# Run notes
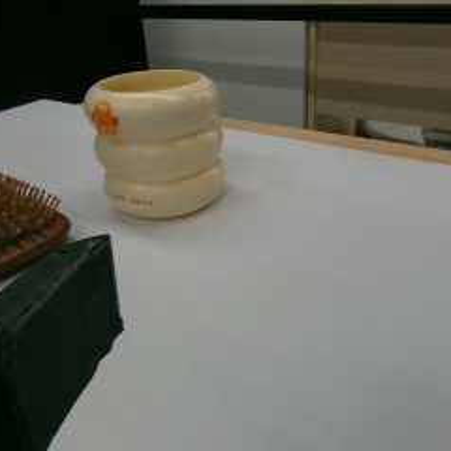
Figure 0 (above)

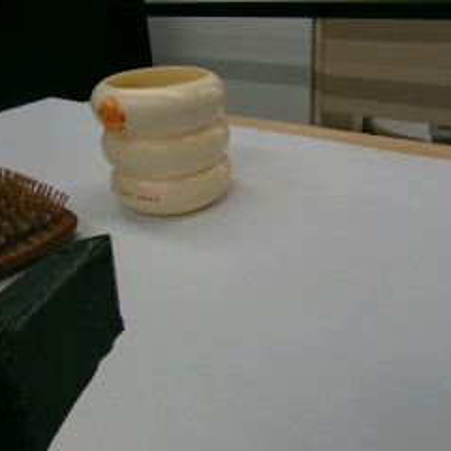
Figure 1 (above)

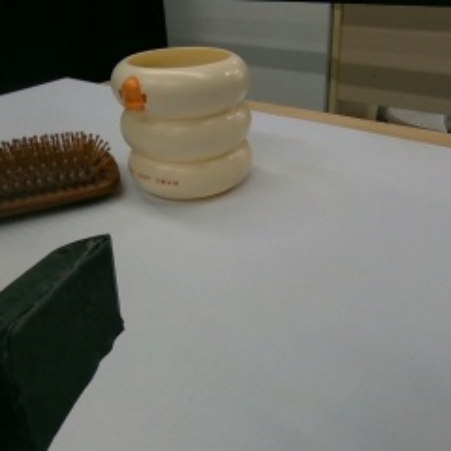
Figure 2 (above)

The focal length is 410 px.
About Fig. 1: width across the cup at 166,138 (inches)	3.8
